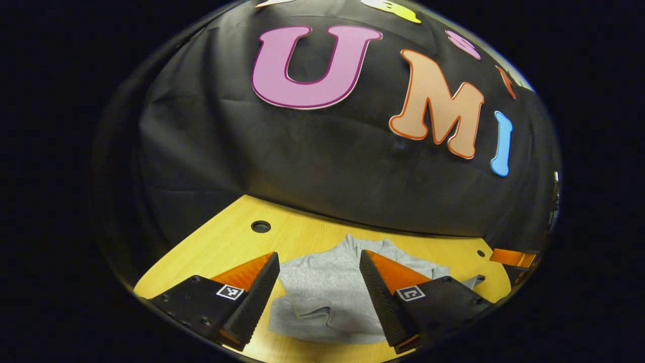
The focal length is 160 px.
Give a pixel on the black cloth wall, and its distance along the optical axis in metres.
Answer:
(322, 166), 0.400 metres

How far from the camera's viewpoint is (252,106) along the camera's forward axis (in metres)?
0.35

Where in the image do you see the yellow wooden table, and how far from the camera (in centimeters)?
[227, 242], 29.4 centimeters

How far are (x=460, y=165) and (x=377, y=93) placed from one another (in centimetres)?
33.5

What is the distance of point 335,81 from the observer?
0.30 meters

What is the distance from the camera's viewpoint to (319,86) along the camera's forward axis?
30.6 centimetres

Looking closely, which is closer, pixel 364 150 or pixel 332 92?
pixel 332 92

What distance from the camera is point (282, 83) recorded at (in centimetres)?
31.2

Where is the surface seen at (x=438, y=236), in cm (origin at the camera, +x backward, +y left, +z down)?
(-44.2, -41.3, 20.8)

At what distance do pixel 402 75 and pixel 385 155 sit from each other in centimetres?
24.6

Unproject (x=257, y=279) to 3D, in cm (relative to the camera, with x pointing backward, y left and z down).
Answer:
(-8.6, 4.5, 7.3)

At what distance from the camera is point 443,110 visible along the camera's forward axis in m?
0.29

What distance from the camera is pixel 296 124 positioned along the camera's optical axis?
360 mm

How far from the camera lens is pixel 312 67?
28.5 centimetres

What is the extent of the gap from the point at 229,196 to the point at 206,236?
212mm

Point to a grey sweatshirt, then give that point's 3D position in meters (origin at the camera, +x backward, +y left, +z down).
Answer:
[327, 287], at (-0.233, -0.008, 0.205)

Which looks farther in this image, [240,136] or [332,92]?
[240,136]

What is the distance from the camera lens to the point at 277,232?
0.37 meters

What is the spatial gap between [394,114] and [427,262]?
434mm

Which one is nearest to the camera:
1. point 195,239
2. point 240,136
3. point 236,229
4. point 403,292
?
point 403,292
